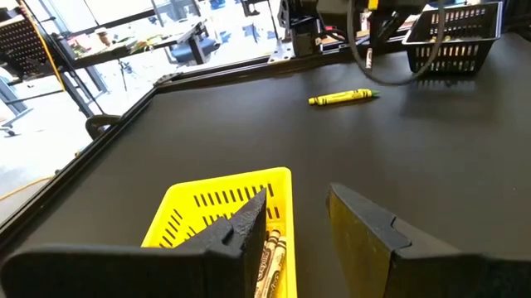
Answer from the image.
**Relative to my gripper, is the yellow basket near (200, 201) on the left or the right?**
left

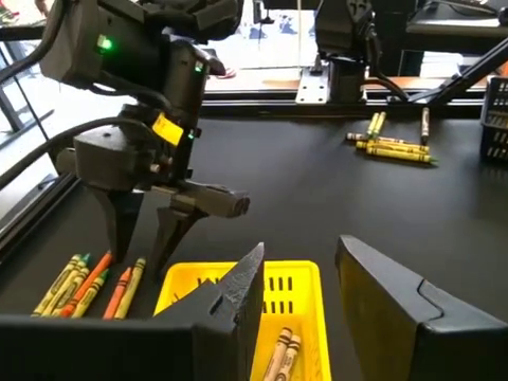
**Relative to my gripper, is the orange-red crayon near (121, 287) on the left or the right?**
left

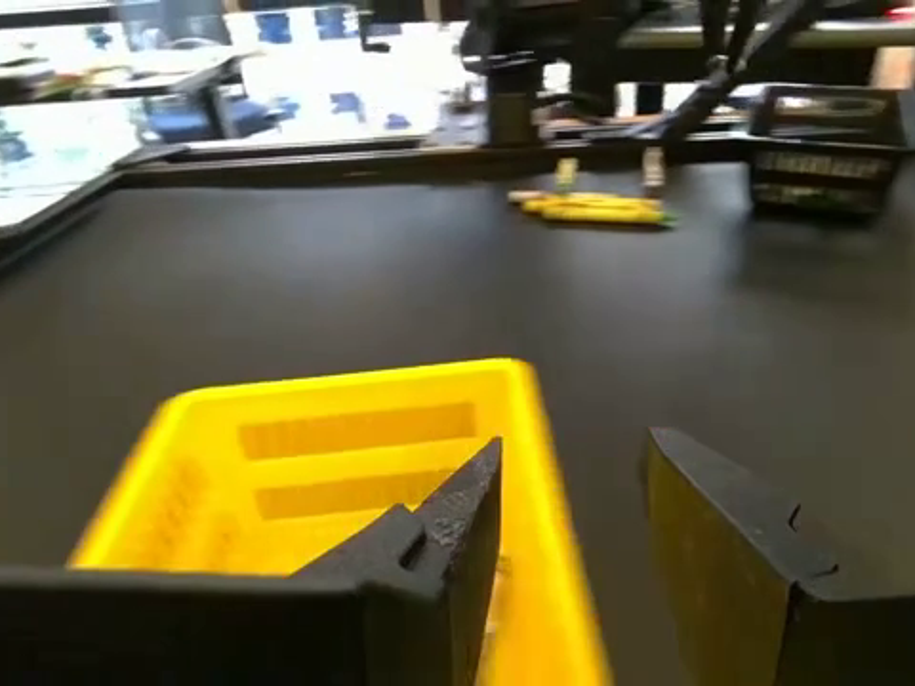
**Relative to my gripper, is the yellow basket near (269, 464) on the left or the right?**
left

